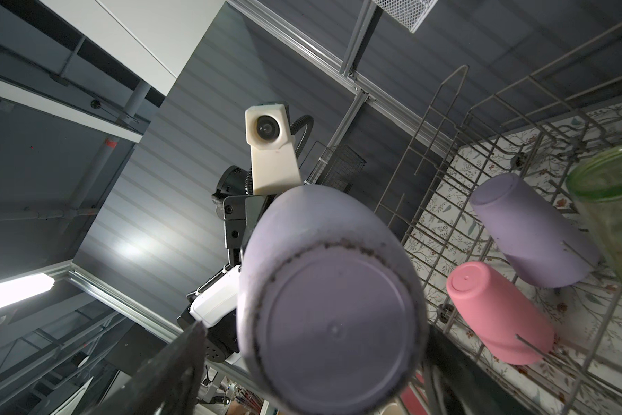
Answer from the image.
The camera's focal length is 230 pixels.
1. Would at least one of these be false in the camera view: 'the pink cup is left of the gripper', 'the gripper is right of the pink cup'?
Yes
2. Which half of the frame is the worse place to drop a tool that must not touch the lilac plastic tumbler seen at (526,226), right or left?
Right
